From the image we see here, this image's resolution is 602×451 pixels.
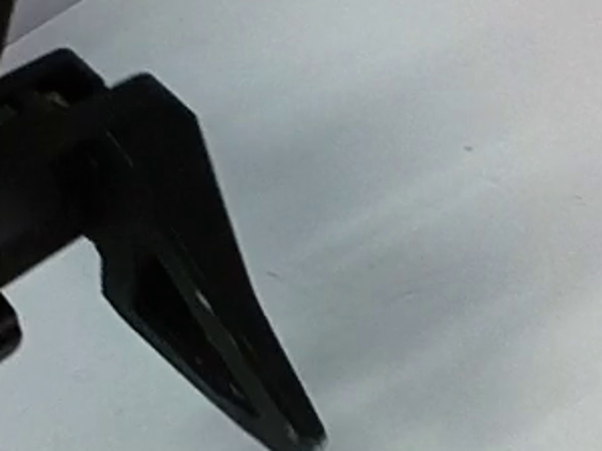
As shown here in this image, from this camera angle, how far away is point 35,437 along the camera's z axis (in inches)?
12.63

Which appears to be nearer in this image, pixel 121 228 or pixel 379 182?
pixel 121 228

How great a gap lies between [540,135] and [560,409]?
0.474ft

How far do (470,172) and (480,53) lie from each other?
0.09m

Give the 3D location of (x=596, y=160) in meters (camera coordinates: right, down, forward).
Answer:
(0.146, -0.034, 0.321)

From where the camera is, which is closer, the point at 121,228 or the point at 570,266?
the point at 121,228

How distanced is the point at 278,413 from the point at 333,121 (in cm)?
26.3

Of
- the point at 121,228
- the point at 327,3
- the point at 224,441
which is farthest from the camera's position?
the point at 327,3

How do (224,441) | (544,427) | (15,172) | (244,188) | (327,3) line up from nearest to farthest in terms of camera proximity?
(15,172) → (544,427) → (224,441) → (244,188) → (327,3)

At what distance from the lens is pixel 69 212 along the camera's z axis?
0.15m

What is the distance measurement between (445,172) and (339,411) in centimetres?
13.2

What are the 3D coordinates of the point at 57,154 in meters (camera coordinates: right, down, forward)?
(-0.049, -0.015, 0.133)

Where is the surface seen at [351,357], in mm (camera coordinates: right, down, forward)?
(22, 58, 300)

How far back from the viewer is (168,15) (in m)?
0.49

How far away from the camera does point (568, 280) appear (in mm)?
290

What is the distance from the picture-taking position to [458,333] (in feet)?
0.96

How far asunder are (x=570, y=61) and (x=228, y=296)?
29.8 cm

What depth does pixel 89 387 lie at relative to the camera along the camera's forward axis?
32.9 centimetres

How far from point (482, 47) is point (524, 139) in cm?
7.5

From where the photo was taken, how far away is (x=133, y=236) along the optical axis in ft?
0.49

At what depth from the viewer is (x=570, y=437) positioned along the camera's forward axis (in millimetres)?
252

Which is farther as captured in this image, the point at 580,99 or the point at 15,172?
the point at 580,99

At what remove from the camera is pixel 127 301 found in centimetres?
16.8
